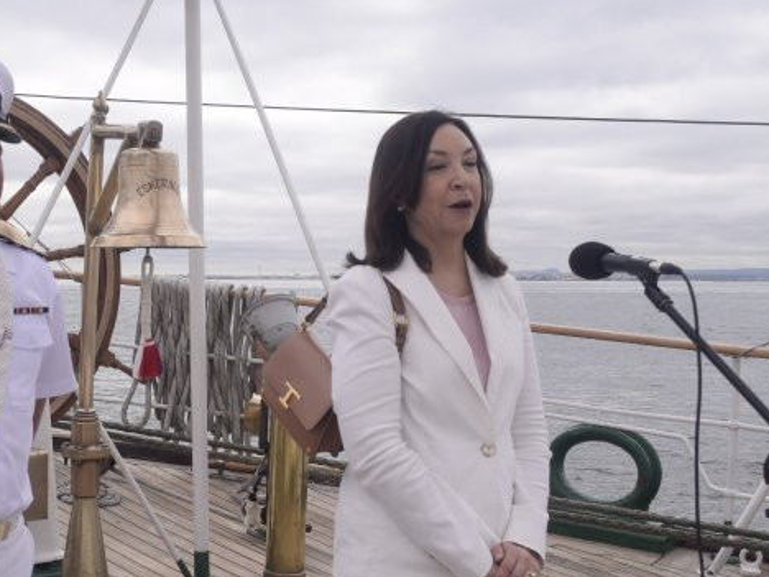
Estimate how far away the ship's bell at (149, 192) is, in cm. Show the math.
Opposite edges: (96, 240), (201, 240)
True size across the line of sight ≈ 28.5 cm
Size in pixels = 201 - 96 = 105 px
Focal length ≈ 1200 px
Depth = focal length * true size / size in pixels = 1200 * 28.5 / 105 = 325.7 cm
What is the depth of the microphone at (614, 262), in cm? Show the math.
Opposite edges: (570, 269), (682, 269)
True size across the line of sight ≈ 19.2 cm
Size in pixels = 682 - 570 = 112 px
Depth = focal length * true size / size in pixels = 1200 * 19.2 / 112 = 205.7 cm
